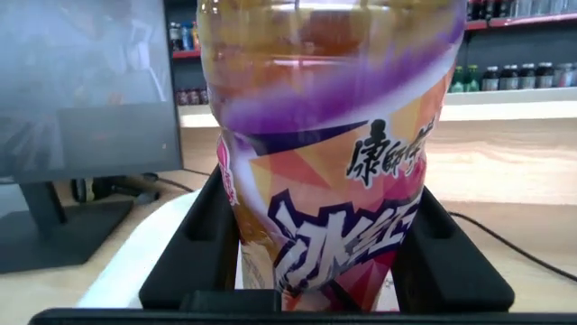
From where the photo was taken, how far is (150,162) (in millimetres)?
429

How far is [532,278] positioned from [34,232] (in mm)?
710

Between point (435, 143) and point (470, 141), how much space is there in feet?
0.161

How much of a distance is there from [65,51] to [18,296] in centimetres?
33.1

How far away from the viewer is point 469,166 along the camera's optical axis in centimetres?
46.5

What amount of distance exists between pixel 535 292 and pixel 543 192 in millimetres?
226

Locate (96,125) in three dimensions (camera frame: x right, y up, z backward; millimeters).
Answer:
(-277, 55, -424)

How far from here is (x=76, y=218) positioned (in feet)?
1.689

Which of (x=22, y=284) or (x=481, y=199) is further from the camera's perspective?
(x=481, y=199)

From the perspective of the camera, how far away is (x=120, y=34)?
1.366ft

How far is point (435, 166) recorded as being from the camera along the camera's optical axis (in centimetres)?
47.7

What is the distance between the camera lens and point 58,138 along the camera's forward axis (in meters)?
0.426

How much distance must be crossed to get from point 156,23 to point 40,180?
0.941 ft

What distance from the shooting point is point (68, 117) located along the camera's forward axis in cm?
42.4

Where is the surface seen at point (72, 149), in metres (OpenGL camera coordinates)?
(-0.315, 0.021, -0.427)

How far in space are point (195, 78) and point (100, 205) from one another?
1.382 m

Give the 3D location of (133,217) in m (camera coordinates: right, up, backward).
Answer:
(-0.275, -0.096, -0.525)

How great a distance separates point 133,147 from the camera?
42.6cm

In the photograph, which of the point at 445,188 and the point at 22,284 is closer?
the point at 22,284

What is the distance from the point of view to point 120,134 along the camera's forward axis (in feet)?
1.392
